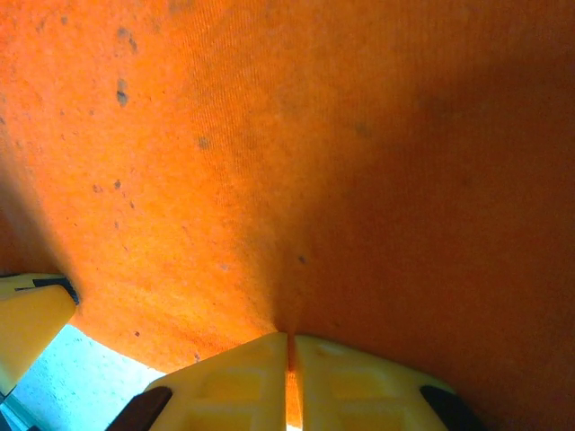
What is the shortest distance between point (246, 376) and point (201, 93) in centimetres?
6.2

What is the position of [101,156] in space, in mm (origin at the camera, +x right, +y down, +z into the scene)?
(-59, -20, 110)

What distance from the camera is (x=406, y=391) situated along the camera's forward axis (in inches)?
2.41

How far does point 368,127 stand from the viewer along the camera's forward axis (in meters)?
0.06

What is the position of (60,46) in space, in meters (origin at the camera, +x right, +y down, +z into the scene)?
(-0.067, -0.051, 0.102)

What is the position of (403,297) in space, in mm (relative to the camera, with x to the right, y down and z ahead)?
(23, 15, 69)

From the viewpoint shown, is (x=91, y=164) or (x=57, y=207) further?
(x=57, y=207)

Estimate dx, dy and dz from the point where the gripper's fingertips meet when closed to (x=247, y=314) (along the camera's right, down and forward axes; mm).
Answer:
(-13, -8, 4)

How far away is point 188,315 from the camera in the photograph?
11.3 centimetres

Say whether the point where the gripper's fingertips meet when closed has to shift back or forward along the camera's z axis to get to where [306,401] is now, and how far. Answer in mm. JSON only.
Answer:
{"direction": "back", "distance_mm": 34}

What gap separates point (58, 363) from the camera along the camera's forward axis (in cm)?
25.0

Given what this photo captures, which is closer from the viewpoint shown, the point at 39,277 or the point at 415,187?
the point at 415,187

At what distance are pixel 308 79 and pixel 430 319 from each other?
51mm

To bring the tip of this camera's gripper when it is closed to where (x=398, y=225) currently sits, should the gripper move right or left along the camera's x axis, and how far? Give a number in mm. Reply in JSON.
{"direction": "right", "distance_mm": 19}

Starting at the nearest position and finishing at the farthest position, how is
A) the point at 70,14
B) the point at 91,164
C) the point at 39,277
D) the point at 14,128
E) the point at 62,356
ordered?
the point at 70,14, the point at 91,164, the point at 14,128, the point at 39,277, the point at 62,356

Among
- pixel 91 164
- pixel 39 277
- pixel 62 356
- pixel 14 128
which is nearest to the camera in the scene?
pixel 91 164

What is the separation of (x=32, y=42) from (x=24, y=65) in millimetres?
12

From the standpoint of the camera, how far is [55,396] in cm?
30.0

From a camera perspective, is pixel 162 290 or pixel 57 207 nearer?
pixel 162 290

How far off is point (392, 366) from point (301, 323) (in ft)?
0.08

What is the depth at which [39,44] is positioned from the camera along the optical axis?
107mm

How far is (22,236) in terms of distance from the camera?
0.18 m

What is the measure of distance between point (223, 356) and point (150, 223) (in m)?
0.05

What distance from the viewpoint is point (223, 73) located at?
74 millimetres

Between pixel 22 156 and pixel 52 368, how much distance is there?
202mm

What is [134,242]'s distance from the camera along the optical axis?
0.12 m

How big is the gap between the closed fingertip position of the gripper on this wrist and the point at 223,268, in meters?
0.03
